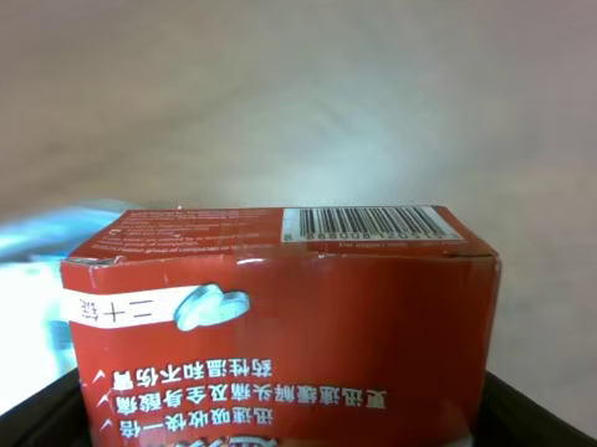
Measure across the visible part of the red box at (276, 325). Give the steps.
Physical span ≈ 7.0 cm
Opposite edges: (71, 325), (491, 325)
Span in pixels = 491 − 71 = 420 px
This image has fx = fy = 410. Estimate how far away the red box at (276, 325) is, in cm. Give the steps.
Depth = focal length × physical span / span in pixels = 410 × 7.0 / 420 = 6.8 cm
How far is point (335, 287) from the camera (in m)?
0.065
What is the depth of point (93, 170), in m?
0.319
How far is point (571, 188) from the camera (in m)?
0.246
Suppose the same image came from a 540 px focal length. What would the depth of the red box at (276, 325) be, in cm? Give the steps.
Depth = focal length × physical span / span in pixels = 540 × 7.0 / 420 = 9.0 cm
